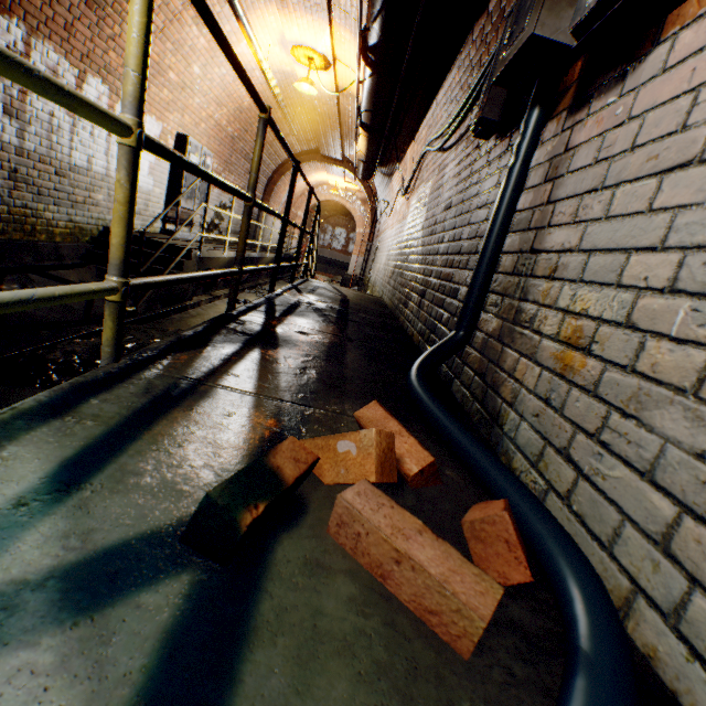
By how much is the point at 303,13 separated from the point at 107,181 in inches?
153

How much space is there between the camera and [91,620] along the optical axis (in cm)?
47

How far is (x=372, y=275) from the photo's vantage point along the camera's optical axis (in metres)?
10.0

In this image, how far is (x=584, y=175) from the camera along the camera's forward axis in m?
1.17

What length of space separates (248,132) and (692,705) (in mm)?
11376

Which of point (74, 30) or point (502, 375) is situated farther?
point (74, 30)

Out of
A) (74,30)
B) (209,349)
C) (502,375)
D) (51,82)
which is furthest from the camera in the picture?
(74,30)

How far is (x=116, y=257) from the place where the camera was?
3.61ft

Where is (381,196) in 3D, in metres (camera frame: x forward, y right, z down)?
(11.32, 0.90, -5.01)

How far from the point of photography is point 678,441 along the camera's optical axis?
670mm

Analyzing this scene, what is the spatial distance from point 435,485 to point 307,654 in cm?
58

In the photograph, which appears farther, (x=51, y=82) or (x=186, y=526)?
(x=51, y=82)

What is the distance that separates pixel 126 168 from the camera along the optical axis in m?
1.04

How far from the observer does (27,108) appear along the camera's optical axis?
3908 millimetres

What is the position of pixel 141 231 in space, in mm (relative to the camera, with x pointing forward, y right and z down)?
(4141, -2478, -1430)

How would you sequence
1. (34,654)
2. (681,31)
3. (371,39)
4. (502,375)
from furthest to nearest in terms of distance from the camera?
(371,39) → (502,375) → (681,31) → (34,654)

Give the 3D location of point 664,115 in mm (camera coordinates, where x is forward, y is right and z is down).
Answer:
(888, 784, -598)

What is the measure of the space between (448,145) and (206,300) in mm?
4984

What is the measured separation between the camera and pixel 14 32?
11.7 feet

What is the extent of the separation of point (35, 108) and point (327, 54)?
179 inches

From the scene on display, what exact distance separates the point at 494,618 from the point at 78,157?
6.50m

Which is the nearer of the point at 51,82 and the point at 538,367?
the point at 51,82

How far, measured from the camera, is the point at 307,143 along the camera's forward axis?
12.0 m
